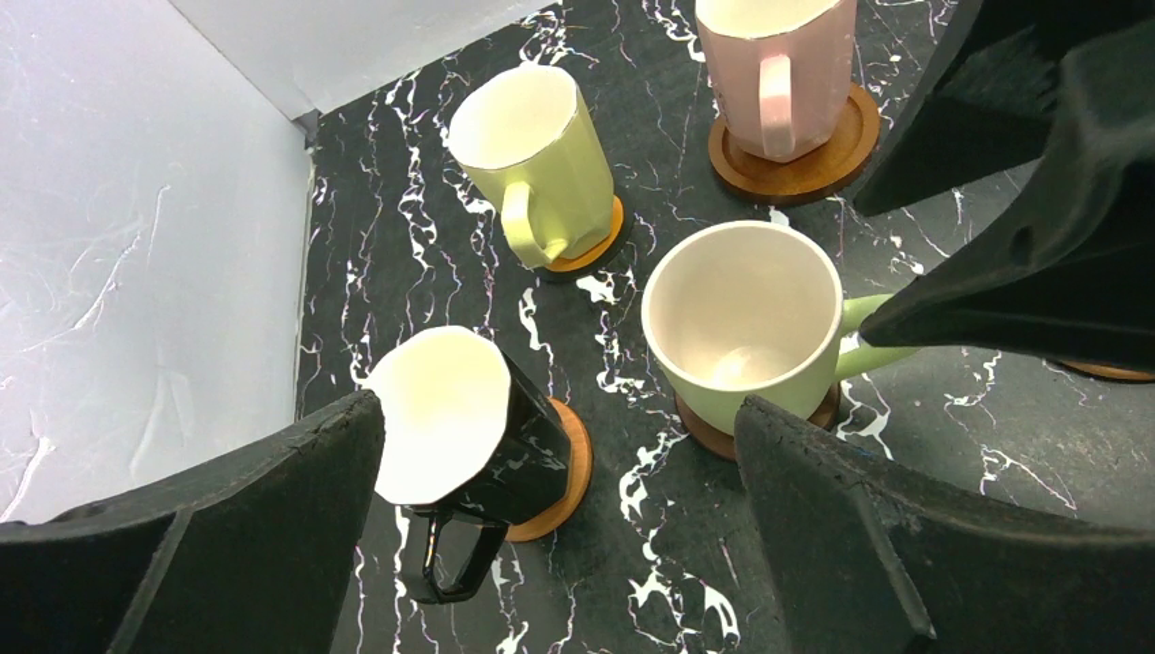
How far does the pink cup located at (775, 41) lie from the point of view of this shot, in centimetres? Roughly 29.4 cm.
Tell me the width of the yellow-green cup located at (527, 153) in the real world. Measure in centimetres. Just about 7.6 cm.
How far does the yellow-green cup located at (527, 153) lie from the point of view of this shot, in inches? 13.4 in, roughly.
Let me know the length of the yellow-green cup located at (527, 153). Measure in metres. 0.123 m, roughly.
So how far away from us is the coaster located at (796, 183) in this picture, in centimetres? Maybe 37.6 cm.
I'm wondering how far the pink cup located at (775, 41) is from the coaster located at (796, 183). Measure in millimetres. They're about 106 mm apart.
